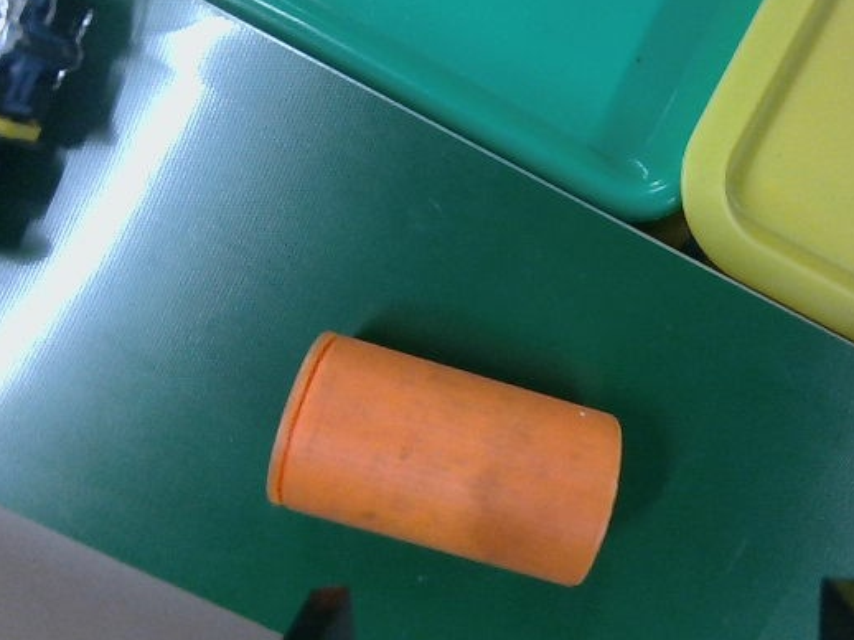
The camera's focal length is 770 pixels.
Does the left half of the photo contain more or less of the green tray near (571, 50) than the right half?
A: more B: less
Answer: B
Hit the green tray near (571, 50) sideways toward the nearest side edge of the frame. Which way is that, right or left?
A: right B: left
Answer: A
